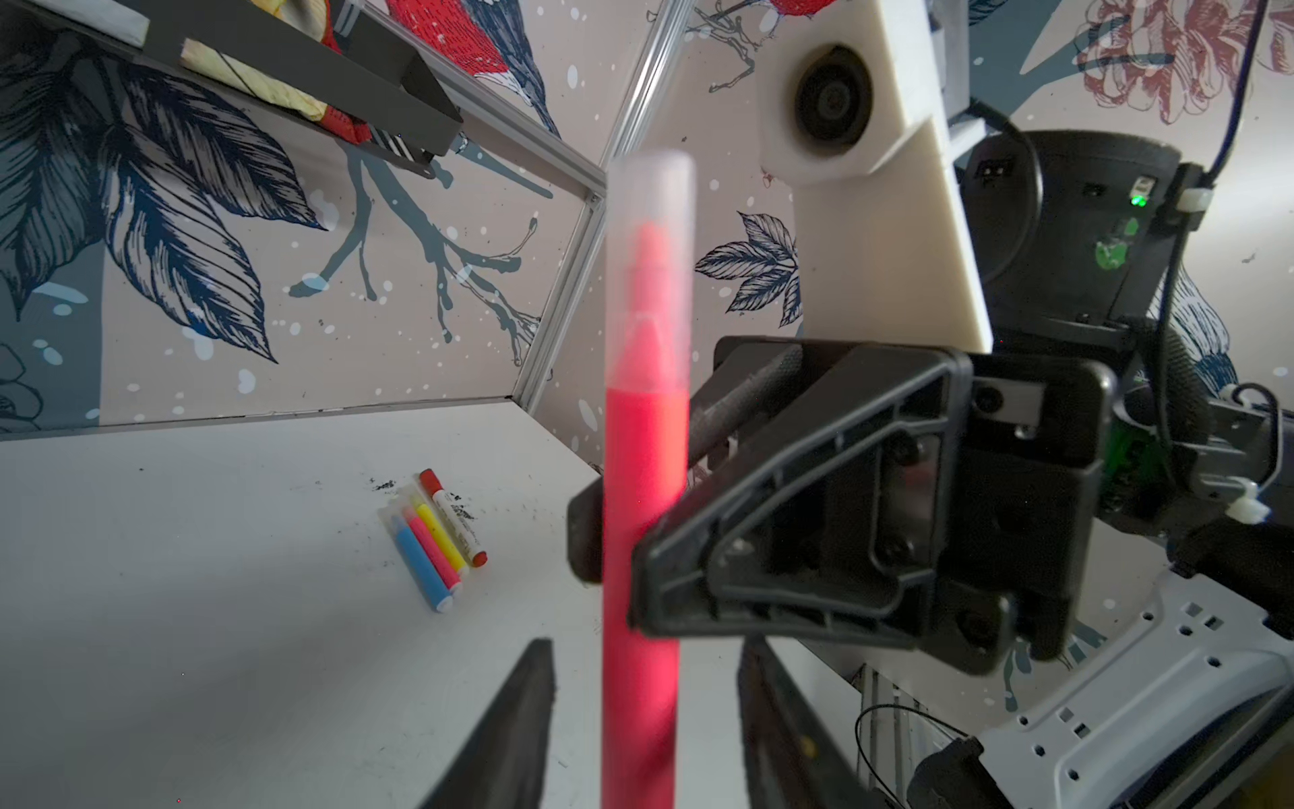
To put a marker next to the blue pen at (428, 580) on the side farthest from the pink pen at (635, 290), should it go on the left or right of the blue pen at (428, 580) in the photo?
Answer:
left
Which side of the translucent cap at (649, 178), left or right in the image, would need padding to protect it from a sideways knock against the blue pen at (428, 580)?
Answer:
left
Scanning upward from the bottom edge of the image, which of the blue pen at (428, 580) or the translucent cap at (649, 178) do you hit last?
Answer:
the translucent cap
